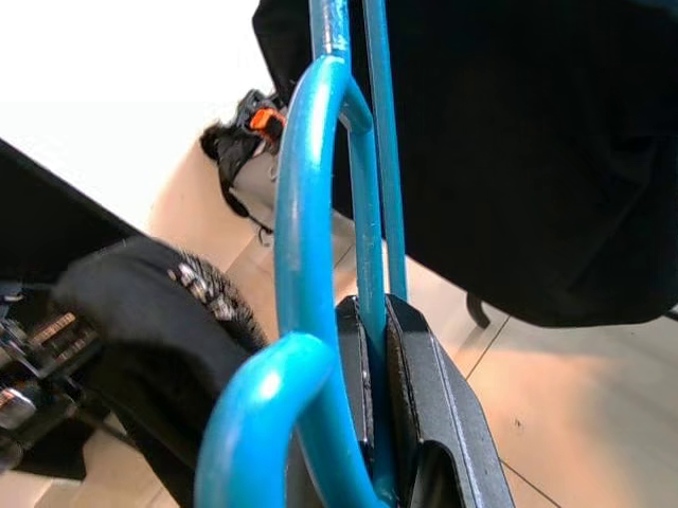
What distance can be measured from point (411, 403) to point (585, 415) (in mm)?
895

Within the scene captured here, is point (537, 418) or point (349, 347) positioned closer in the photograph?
point (349, 347)

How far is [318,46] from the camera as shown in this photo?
7.6 centimetres

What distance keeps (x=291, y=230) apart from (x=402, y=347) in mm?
35

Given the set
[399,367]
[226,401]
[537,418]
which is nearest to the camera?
[226,401]

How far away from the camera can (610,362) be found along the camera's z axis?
809 millimetres

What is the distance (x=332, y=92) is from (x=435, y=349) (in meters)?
0.048

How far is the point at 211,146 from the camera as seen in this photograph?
4.186 ft

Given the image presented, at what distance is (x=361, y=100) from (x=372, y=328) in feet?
0.155

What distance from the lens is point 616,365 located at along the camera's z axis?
2.638 feet

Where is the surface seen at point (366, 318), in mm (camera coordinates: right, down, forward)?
(6, 15, 88)

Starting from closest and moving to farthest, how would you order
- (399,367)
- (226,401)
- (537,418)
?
(226,401) < (399,367) < (537,418)

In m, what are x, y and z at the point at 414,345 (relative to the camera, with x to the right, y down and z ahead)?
(0.014, 0.018, 0.078)

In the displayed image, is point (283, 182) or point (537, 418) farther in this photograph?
point (537, 418)

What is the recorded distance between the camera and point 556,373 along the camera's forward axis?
0.826m

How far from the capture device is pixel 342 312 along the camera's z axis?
87 mm

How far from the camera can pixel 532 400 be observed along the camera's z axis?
0.818 m

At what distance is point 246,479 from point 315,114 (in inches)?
1.85

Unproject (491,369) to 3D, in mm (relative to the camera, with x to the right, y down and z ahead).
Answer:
(318, 251, 868)

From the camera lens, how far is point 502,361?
866 mm

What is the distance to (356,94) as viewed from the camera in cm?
8.4
